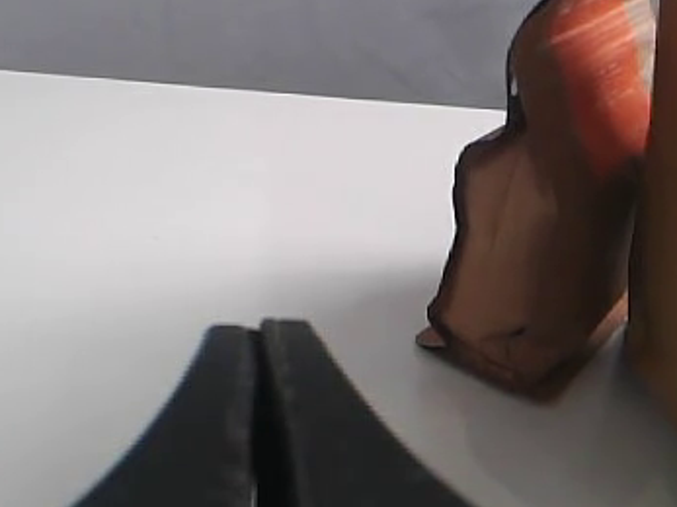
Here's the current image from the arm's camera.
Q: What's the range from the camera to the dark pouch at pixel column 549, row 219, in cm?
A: 38.0 cm
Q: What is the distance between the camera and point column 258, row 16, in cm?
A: 87.5 cm
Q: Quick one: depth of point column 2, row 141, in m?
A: 0.574 m
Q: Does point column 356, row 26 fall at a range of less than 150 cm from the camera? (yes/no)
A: Yes
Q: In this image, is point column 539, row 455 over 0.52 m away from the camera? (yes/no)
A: No
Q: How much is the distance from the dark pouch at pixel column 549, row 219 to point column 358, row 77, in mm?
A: 549 mm
